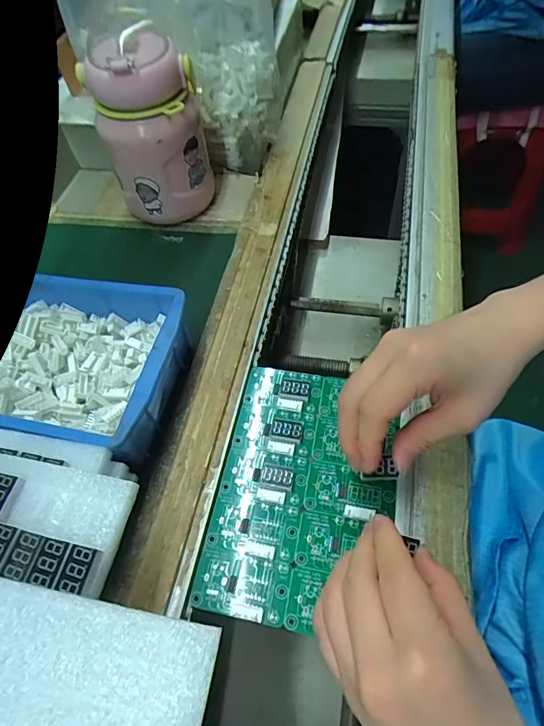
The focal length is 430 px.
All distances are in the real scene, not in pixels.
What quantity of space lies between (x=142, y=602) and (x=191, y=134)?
15.21 inches

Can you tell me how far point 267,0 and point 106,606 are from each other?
1.607 feet

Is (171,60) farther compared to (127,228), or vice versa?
(127,228)

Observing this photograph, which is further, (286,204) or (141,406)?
(286,204)

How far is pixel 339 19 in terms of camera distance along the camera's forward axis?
0.735m

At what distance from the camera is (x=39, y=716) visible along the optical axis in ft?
0.553

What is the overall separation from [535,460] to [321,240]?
361 millimetres

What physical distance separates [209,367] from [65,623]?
0.212 metres

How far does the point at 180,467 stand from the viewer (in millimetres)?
317

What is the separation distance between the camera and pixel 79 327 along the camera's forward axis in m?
0.359

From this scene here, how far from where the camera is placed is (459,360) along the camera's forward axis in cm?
23.6

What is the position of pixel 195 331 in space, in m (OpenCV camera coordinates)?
(-0.068, -0.028, 0.379)

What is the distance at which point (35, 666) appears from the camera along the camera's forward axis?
6.99 inches

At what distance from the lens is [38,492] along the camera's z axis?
0.237 metres

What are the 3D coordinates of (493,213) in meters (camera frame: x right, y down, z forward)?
(0.642, -0.432, 1.241)

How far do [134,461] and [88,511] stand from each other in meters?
0.082

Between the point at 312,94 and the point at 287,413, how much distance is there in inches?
19.31

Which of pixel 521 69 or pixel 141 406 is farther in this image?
pixel 521 69

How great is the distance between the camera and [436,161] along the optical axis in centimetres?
47.9

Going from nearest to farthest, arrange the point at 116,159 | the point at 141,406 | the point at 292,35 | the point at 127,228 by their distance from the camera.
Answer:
the point at 141,406, the point at 116,159, the point at 127,228, the point at 292,35

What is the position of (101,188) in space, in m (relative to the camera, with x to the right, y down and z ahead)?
(-0.199, -0.203, 0.500)

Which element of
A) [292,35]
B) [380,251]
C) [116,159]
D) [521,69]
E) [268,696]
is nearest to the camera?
[268,696]

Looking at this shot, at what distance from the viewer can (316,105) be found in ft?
1.962
